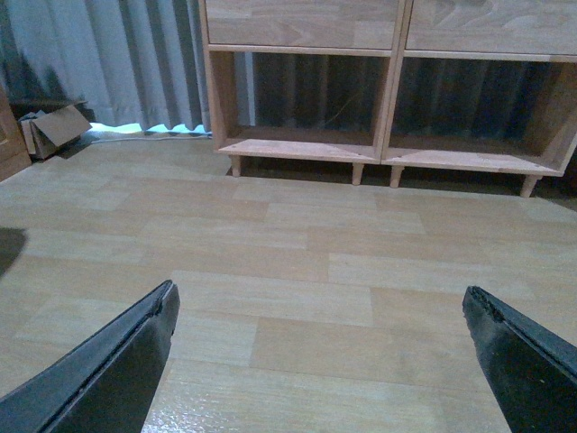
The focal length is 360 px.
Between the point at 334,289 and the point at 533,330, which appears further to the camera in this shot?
the point at 334,289

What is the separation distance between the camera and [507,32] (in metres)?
1.01

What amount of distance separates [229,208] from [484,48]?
905mm

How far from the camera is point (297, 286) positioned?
33.97 inches

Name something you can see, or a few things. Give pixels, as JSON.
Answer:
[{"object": "cardboard box", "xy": [53, 130]}]

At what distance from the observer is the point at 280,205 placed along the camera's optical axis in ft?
3.90

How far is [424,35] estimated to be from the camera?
3.437ft

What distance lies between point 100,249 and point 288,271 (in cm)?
51.9

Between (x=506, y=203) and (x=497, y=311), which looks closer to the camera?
(x=497, y=311)

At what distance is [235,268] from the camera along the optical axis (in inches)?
36.09

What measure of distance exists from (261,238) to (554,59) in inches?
39.28

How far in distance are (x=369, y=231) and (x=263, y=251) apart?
32.3 cm

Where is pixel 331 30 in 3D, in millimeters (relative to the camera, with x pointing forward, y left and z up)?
(1058, -127, 563)

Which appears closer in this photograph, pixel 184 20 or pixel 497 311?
pixel 497 311

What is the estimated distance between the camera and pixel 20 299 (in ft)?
2.66

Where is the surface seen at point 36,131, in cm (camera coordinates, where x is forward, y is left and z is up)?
(143.3, 101.3, 36.0)

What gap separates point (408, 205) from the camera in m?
1.21

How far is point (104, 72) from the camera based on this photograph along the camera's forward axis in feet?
4.99
